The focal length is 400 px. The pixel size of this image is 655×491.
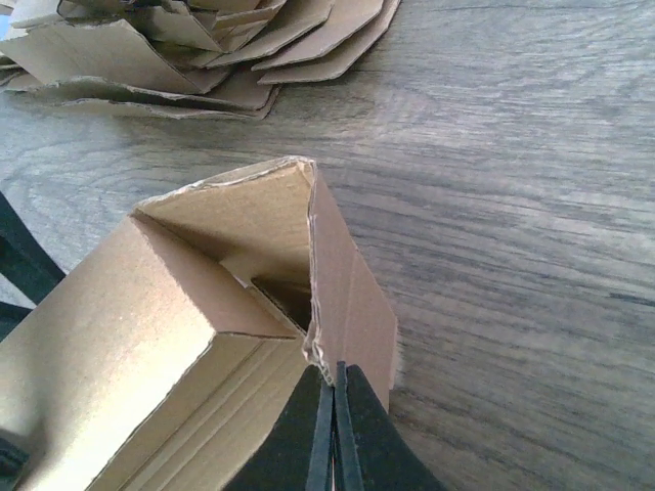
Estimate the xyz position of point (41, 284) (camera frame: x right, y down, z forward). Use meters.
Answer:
(-0.087, 0.012, 0.121)

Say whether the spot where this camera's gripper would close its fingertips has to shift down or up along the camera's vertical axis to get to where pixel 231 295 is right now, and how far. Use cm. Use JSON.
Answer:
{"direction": "up", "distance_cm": 2.0}

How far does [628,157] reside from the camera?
147 millimetres

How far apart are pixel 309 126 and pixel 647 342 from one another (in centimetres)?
18.1

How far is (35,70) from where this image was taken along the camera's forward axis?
0.311 meters

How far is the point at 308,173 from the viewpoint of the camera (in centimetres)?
9.6

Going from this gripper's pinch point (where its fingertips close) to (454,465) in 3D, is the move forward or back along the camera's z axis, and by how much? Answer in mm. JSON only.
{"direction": "forward", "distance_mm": 36}

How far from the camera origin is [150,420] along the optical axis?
0.085 m

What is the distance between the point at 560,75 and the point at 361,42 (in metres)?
0.102

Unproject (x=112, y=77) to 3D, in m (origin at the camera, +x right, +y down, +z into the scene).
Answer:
(-0.146, -0.115, 0.271)

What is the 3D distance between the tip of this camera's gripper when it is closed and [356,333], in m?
0.019

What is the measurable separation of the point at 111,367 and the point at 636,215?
16.9cm

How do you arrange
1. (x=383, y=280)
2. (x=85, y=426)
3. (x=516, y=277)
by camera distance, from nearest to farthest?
(x=85, y=426), (x=516, y=277), (x=383, y=280)

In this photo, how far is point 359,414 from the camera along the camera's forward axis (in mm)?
69

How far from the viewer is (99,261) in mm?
106

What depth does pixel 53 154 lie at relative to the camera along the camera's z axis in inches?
14.15

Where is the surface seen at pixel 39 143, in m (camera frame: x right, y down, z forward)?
(-0.277, -0.099, 0.383)

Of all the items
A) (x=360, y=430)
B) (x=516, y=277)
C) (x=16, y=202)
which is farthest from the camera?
(x=16, y=202)

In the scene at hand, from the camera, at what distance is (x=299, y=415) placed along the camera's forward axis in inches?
2.71

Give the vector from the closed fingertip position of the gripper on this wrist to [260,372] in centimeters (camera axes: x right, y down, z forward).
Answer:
(-1.9, 0.0, 1.3)

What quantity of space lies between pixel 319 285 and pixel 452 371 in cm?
8.0

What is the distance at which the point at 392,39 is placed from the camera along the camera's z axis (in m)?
0.228

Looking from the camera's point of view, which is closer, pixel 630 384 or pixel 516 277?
pixel 630 384

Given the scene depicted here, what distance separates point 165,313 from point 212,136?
0.651ft

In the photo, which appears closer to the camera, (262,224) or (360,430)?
(360,430)

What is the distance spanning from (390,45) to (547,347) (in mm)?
180
